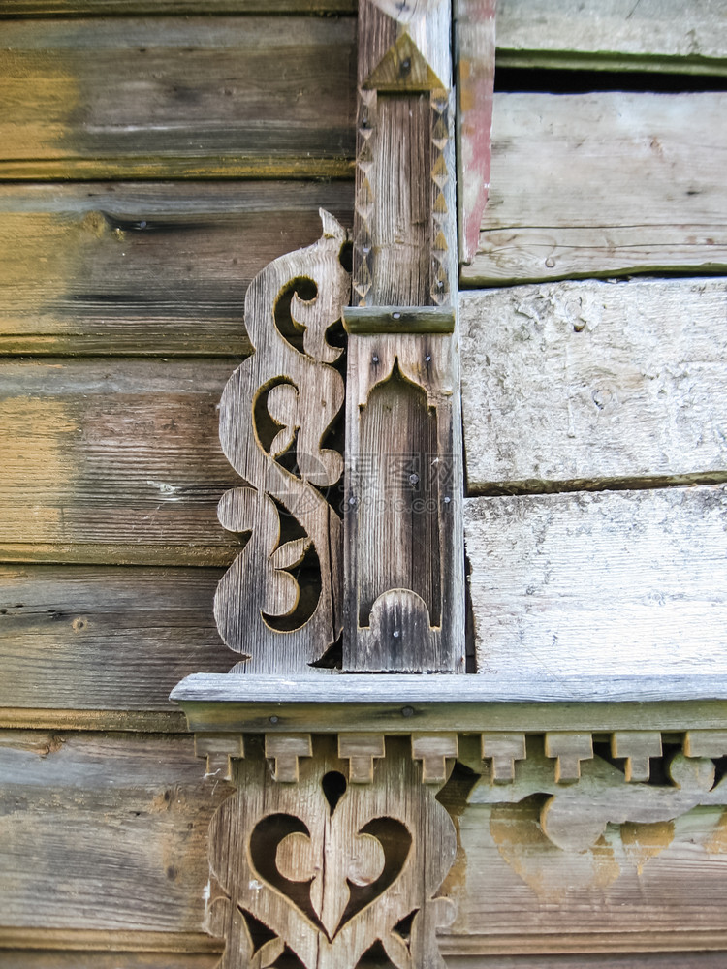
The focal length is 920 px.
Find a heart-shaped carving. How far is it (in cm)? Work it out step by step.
Location: (330, 864)
Edge pixels: (252, 862), (403, 864)
Span in the image = sqrt((403 - 252)**2 + (864 - 862)**2) = 151 px
Real span ~ 13.0 cm
Distance = focal length * real span / span in the image = 920 * 13.0 / 151 = 79.2 cm
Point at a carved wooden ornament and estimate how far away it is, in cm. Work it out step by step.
Location: (284, 462)
Edge pixels: (268, 672), (323, 214)
Span in the image = sqrt((323 - 268)**2 + (672 - 214)**2) = 461 px
Real span ~ 43.5 cm
Distance = focal length * real span / span in the image = 920 * 43.5 / 461 = 86.8 cm
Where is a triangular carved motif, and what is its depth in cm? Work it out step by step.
Location: (403, 70)
Edge pixels: (373, 69), (433, 71)
Span in the image = sqrt((433 - 373)**2 + (71 - 69)**2) = 60 px
Real span ~ 5.9 cm
Distance = focal length * real span / span in the image = 920 * 5.9 / 60 = 90.5 cm
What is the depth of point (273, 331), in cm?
89.7
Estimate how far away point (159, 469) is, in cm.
95.5
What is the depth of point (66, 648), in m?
0.930
